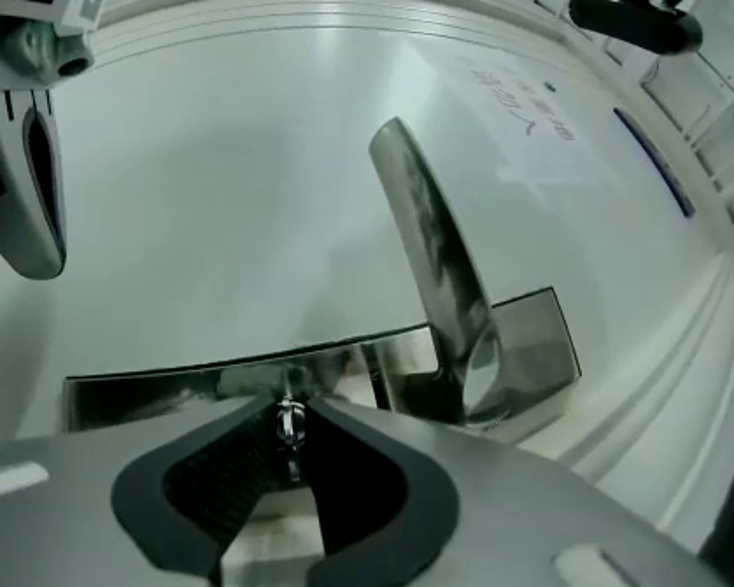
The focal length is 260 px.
Operator: I want to know how far point (459, 188) is from the camera. Give it in centimeters.
Robot: 21.2
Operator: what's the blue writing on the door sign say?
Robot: The writing is red, not blue.
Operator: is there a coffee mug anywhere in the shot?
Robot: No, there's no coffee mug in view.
Operator: What's the distance from my viewpoint to the lock plate seen at (251, 370) in centimeters?
Robot: 13.0
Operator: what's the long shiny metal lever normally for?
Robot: It's a handle you turn to unlatch and open a door.
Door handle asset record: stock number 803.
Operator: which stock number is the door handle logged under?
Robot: Stock number 803.
